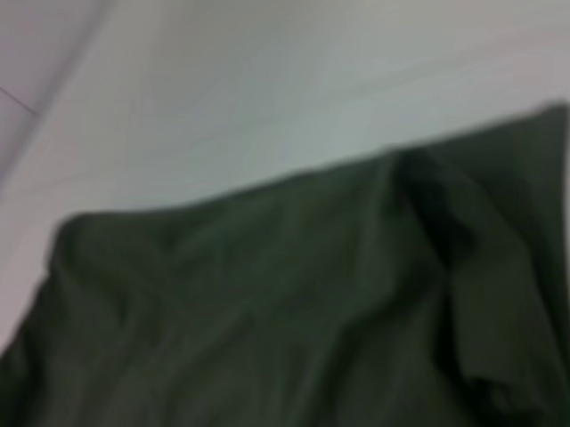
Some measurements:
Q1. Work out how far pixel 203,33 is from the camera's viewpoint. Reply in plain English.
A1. The estimated depth of pixel 203,33 from the camera is 84.6 cm.

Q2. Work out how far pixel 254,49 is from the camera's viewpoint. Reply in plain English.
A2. The estimated depth of pixel 254,49 from the camera is 70.1 cm.

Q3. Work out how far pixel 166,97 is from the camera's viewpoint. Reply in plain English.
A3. The estimated depth of pixel 166,97 from the camera is 78.3 cm.

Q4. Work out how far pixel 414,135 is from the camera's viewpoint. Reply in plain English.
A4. The estimated depth of pixel 414,135 from the camera is 42.6 cm.

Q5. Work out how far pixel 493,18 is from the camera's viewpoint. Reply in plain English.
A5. The estimated depth of pixel 493,18 from the camera is 45.2 cm.

